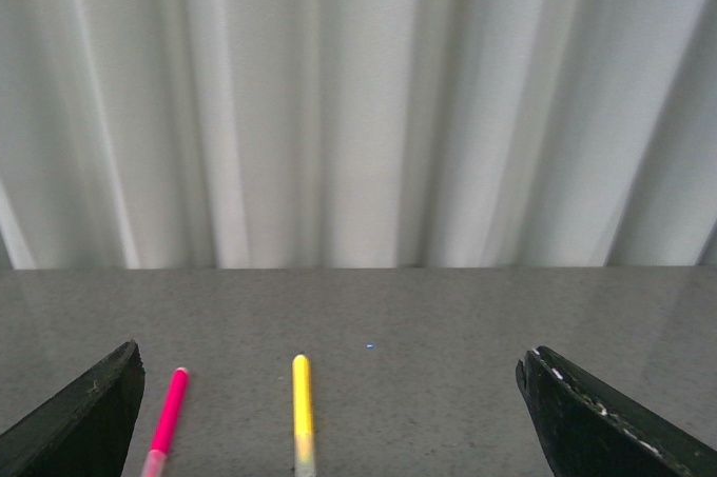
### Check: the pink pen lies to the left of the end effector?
Yes.

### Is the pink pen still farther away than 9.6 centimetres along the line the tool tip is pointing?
Yes.

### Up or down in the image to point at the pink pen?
Down.

